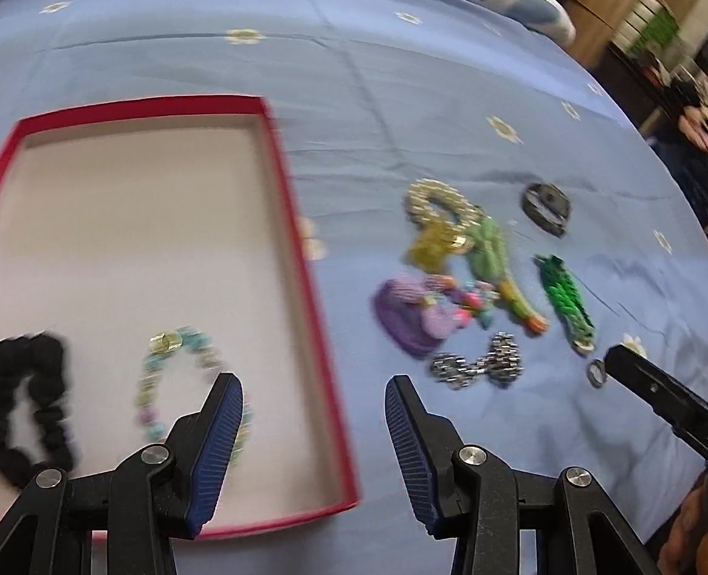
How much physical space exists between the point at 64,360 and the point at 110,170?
5.60 inches

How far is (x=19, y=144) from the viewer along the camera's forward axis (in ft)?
0.627

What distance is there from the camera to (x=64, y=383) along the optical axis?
13.1cm

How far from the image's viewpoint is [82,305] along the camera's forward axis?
0.166 meters

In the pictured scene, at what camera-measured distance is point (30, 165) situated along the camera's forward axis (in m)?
0.195

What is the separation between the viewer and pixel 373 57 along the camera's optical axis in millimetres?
399

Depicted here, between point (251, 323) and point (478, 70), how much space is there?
1.740 feet

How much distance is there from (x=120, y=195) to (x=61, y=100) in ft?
0.517

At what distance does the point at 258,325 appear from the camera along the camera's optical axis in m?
0.195

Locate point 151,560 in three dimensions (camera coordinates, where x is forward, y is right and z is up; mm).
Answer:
(44, -32, -46)

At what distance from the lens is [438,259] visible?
0.249 metres

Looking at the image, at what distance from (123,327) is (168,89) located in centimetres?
23.2

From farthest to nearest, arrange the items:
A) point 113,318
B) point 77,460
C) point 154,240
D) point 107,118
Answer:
point 107,118
point 154,240
point 113,318
point 77,460

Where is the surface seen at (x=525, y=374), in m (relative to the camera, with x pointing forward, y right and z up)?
(0.235, 0.120, -0.059)

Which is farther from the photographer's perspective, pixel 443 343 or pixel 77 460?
pixel 443 343

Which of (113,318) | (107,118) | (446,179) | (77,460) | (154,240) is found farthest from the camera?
(446,179)

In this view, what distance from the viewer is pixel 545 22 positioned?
0.842m

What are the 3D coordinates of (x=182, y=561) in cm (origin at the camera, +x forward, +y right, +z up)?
(12.1, -7.2, -12.3)

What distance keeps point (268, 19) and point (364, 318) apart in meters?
0.419

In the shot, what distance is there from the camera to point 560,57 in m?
0.798

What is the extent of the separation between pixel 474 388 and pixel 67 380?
23.0cm

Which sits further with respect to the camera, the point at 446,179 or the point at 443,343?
the point at 446,179

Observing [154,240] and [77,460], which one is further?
[154,240]
